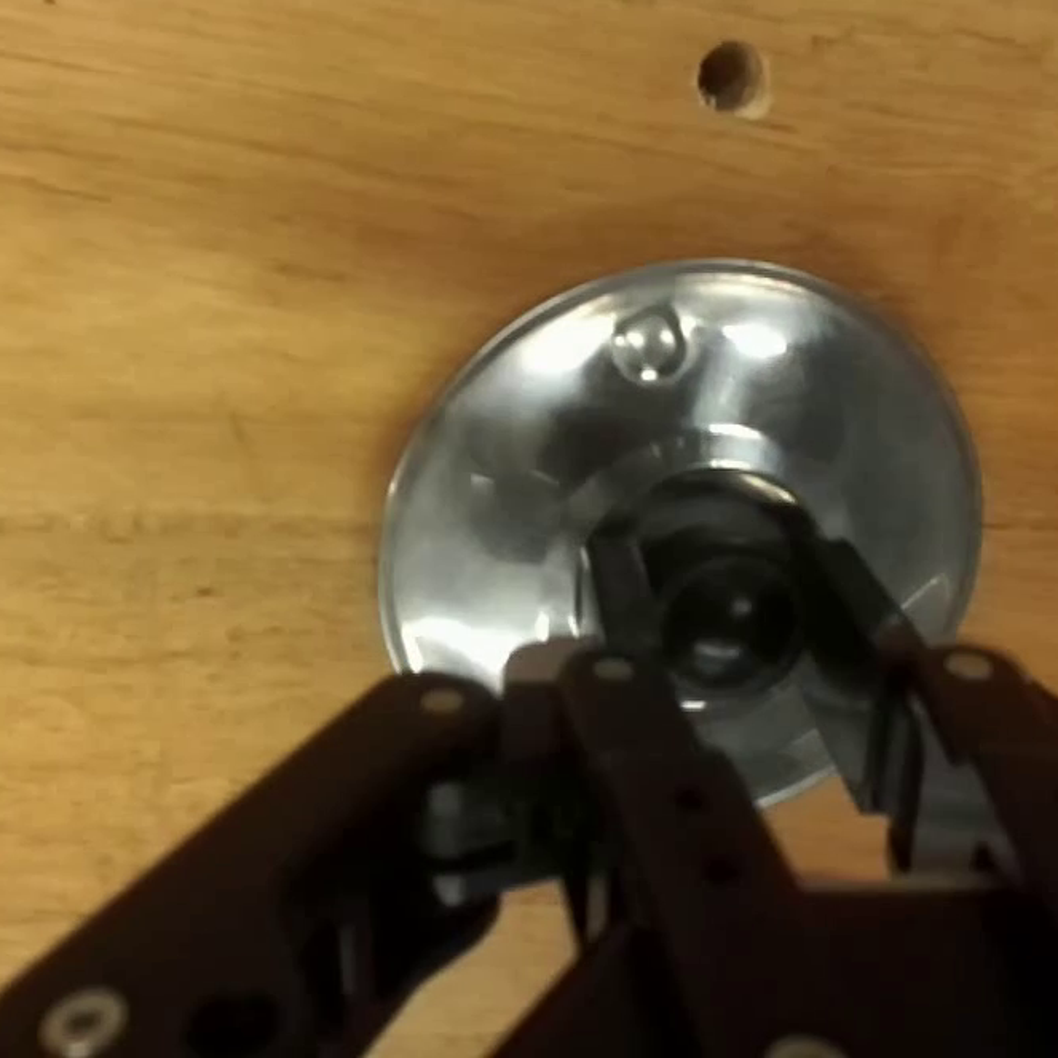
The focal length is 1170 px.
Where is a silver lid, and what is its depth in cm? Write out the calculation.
Location: (702, 366)
Edges: (388, 497), (966, 433)
Size in pixels = √((966 - 388)² + (497 - 433)²) = 582 px
Actual size ≈ 8.9 cm
Distance from the camera = focal length · actual size / size in pixels = 1170 · 8.9 / 582 = 17.9 cm
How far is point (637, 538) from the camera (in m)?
0.166
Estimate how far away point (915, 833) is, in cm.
12.6
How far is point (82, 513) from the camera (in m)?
0.174
